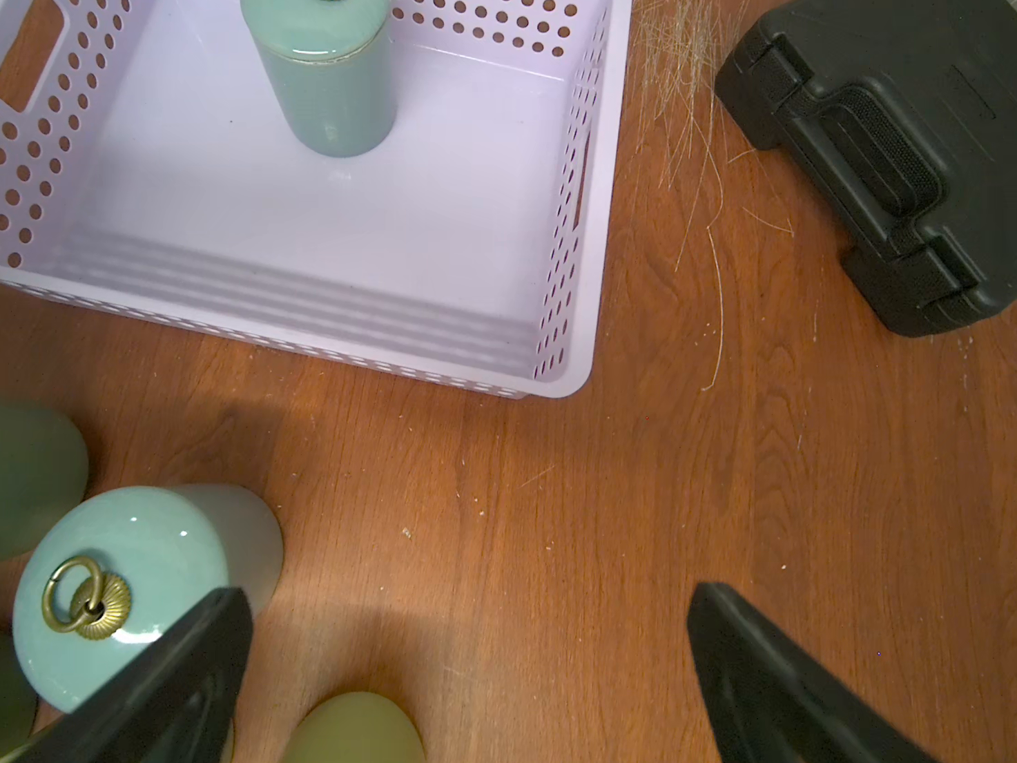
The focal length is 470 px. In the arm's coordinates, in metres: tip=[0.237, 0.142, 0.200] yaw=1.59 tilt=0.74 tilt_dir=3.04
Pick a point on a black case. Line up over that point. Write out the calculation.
Black case: pixel (951, 108)
Where the gripper would land: (440, 531)
Gap right in the picture ≈ 0.321 m
Gap up in the picture ≈ 0.245 m
Picture right, in the arm's axes = (cos(yaw), sin(yaw)) = (cos(1.59), sin(1.59)) = (-0.019, 1.000)
Picture up, in the arm's axes = (-sin(yaw), cos(yaw)) = (-1.000, -0.019)
Move = gap right × picture right + gap up × picture up = 0.321 × (-0.019, 1.000) + 0.245 × (-1.000, -0.019) = (-0.251, 0.316) m
New position = tip + move = (0.237, 0.142) + (-0.251, 0.316) = (-0.014, 0.458) m
Length of the move = √((-0.251)² + 0.316²) = 0.404 m
Lined up before the move (within 0.02 m)? 0.404 ≥ 0.02, so no
